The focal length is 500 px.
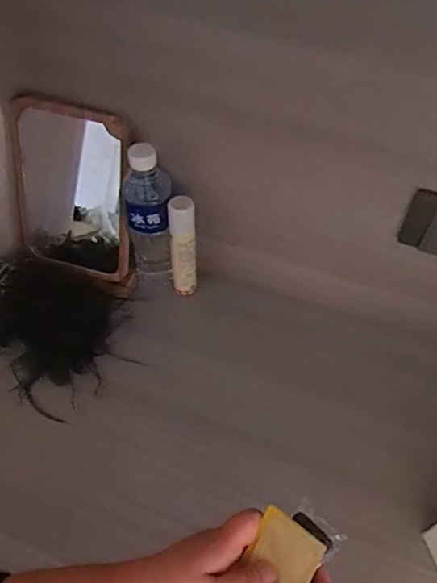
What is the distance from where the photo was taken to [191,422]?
2.004 feet

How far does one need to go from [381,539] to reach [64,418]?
39.5 cm

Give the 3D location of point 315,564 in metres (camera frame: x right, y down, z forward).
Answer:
(0.073, 0.204, 0.364)

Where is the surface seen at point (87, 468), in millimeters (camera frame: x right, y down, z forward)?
(-150, 204, 570)

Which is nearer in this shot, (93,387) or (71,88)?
(93,387)

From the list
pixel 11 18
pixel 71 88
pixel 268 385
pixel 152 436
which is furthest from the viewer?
pixel 71 88

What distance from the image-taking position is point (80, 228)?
1.19 metres

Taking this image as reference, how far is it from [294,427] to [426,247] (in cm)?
26.9

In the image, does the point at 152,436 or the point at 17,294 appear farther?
the point at 17,294

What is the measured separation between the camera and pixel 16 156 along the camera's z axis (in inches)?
27.83

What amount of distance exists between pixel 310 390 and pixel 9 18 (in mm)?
535

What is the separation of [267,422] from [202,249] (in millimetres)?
253

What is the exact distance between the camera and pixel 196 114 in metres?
0.61

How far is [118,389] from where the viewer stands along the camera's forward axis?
2.064 ft

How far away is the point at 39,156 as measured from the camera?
2.360 feet

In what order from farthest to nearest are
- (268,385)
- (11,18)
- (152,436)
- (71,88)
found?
(71,88) > (268,385) > (152,436) > (11,18)

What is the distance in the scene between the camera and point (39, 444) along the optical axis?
0.60 meters

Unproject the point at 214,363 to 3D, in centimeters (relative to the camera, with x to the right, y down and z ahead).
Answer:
(-0.5, 9.6, 66.5)

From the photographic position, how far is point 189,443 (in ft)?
1.95

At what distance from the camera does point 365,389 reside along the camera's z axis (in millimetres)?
676

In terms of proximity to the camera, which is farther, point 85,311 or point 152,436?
point 85,311

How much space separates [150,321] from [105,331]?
0.06 meters

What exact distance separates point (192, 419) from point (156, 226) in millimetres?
246
